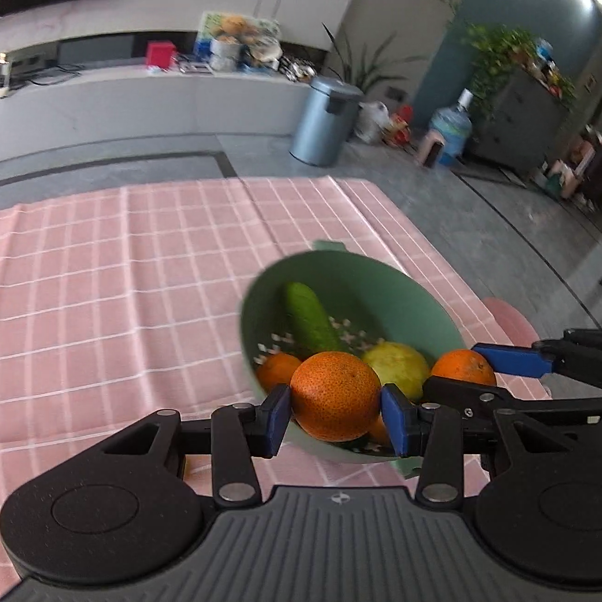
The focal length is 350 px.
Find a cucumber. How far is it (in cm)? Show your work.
Position in the image: (316, 335)
Opposite edges: (293, 329), (326, 311)
Size in the image = √((326 - 293)² + (329 - 311)²) = 38 px
True size ≈ 3.1 cm
Distance from the camera = focal length · true size / size in the image = 350 · 3.1 / 38 = 28.6 cm
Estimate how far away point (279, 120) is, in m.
1.510
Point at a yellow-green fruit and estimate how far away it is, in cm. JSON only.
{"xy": [396, 362], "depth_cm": 27.2}
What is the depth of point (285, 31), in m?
1.313
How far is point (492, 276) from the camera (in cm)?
137.0
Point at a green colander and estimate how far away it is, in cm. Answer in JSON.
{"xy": [373, 304], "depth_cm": 34.2}
